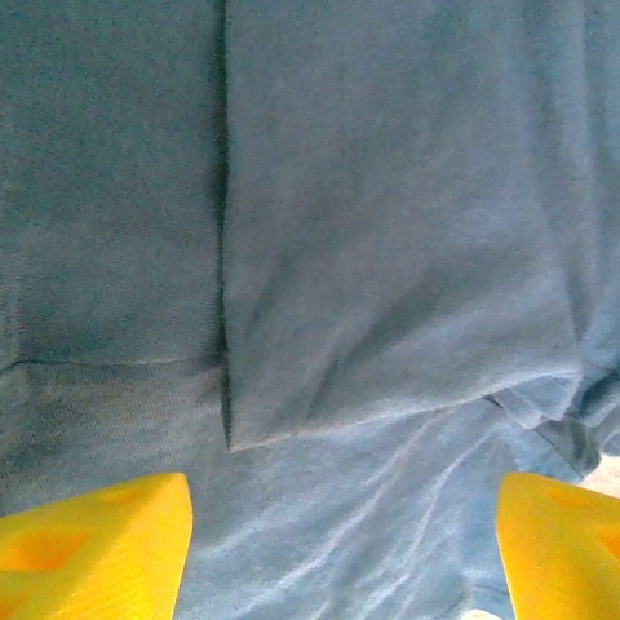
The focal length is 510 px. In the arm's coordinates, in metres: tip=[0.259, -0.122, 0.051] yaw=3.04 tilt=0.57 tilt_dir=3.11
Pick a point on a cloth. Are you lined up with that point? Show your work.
Cloth: at (345, 264)
Going straight down, the gripper lands at: (261, 406)
Offset right in the image ≈ 0.026 m
Offset up in the image ≈ 0.030 m
Image right, in the arm's axes = (cos(yaw), sin(yaw)) = (cos(3.04), sin(3.04)) = (-0.995, 0.101)
Image up, in the arm's axes = (-sin(yaw), cos(yaw)) = (-0.101, -0.995)
Move = offset right * image right + offset up * image up = 0.026 * (-0.995, 0.101) + 0.030 * (-0.101, -0.995) = (-0.029, -0.027) m
Target = tip + move = (0.259, -0.122) + (-0.029, -0.027) = (0.230, -0.149) m
Distance to move = sqrt((-0.029)^2 + (-0.027)^2) = 0.040 m
Lined up (within 0.02 m)? 0.040 >= 0.02, so no
